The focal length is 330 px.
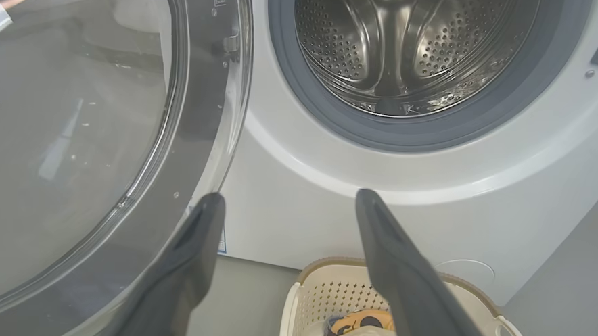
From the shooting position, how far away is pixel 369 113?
44.0cm

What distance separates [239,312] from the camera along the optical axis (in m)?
0.54

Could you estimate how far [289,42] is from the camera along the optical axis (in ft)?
1.18

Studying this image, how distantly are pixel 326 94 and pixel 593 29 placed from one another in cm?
28.1

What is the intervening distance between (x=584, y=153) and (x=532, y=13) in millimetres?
171

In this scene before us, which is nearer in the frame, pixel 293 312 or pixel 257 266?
pixel 293 312

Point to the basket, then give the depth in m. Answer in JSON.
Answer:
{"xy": [333, 291], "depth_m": 0.504}

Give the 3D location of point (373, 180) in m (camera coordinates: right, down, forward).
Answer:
(0.101, 0.017, 0.463)

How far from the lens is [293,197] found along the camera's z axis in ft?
1.57

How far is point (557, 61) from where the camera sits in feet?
1.09

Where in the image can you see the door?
(36, 142)

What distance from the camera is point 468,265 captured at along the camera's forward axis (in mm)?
518

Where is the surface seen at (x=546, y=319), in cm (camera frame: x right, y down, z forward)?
(43.0, 26.4, 58.9)

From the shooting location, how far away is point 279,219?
1.681 ft

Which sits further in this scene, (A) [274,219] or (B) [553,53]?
(A) [274,219]

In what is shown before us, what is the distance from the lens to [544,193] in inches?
16.40

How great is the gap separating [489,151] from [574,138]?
0.09 m

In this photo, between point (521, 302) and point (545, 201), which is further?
point (521, 302)

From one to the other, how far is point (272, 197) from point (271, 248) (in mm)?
115
